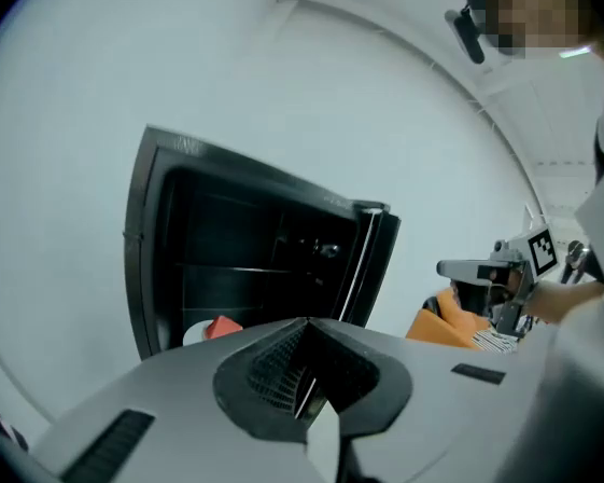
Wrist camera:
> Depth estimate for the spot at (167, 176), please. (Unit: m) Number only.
0.131
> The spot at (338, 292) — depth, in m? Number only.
0.345
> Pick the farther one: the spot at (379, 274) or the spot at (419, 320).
spot at (419, 320)
